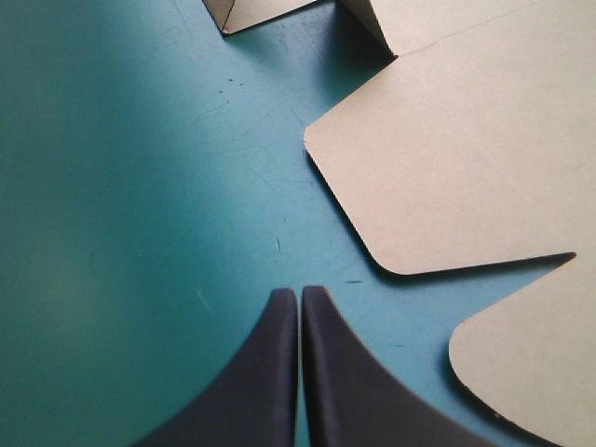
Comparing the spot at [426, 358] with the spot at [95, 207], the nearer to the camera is the spot at [426, 358].
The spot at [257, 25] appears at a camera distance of 39.0 cm.
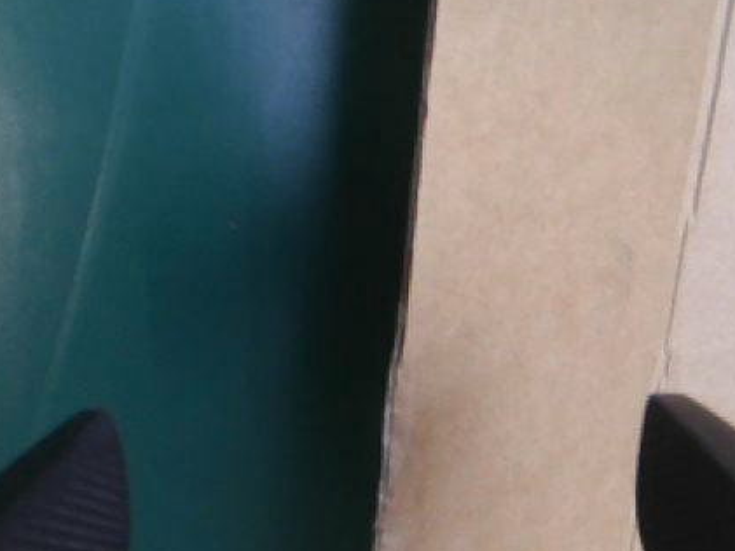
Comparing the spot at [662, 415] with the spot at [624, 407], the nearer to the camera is the spot at [662, 415].
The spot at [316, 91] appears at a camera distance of 18.4 cm.
